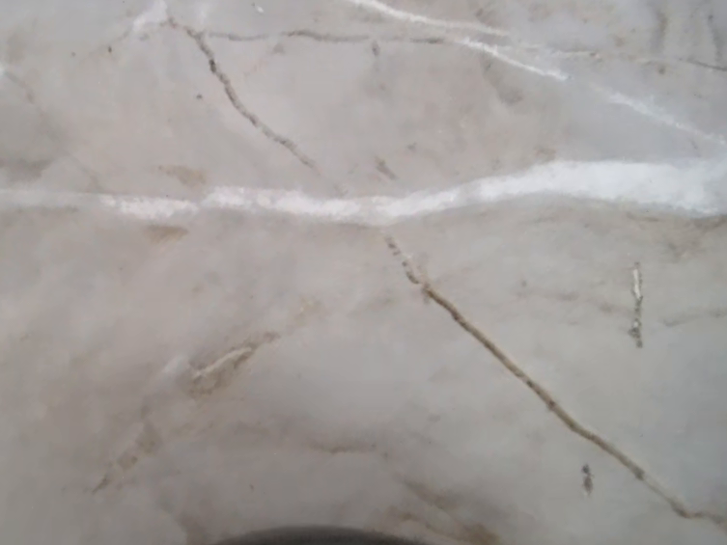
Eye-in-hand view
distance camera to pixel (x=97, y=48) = 12.4 centimeters
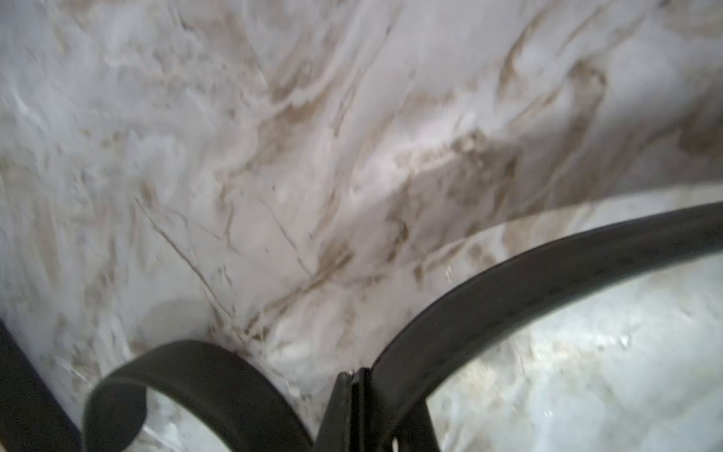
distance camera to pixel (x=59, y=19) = 14.3 centimeters
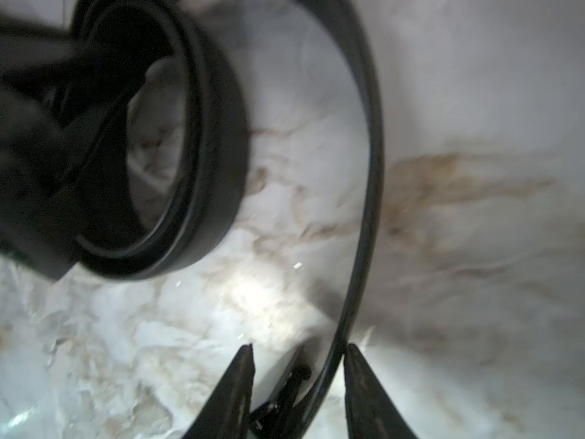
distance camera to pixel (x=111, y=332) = 17.5 centimeters
